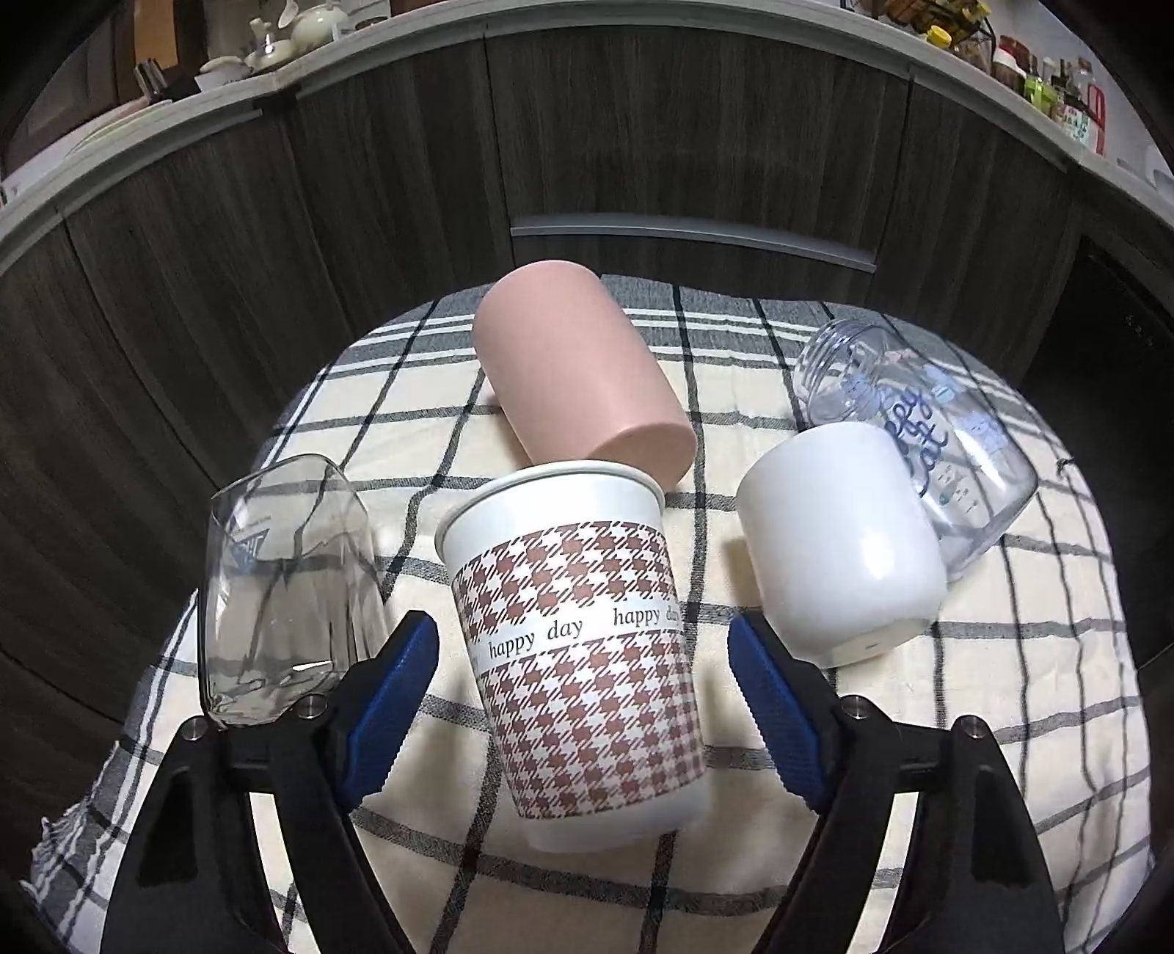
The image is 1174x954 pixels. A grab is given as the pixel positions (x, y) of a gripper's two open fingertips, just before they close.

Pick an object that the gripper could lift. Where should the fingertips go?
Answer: [[444, 703], [721, 646]]

